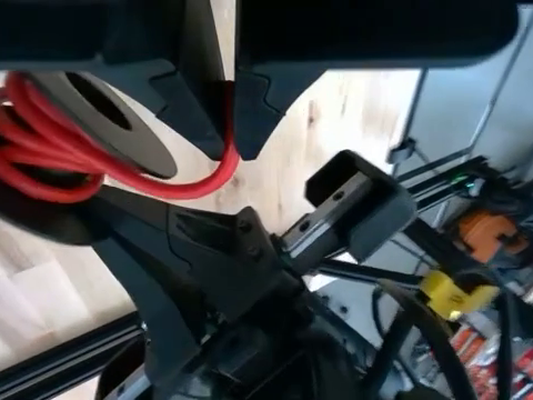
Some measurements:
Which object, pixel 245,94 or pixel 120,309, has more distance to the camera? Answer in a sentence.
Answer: Of pixel 245,94 and pixel 120,309, the camera is farther from pixel 120,309.
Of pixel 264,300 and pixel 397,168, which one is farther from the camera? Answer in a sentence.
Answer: Comparing pixel 397,168 with pixel 264,300, the object at greater depth is pixel 397,168.
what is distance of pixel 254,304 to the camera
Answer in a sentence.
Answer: In this image, the depth of pixel 254,304 is roughly 0.136 m.
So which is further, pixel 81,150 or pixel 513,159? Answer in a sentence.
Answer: Checking pixel 81,150 against pixel 513,159, the farther from the camera turns out to be pixel 513,159.
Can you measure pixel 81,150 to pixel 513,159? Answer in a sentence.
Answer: The Euclidean distance from pixel 81,150 to pixel 513,159 measures 3.673 m.
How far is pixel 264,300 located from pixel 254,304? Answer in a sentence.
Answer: The distance from pixel 264,300 to pixel 254,304 is 0.004 m.
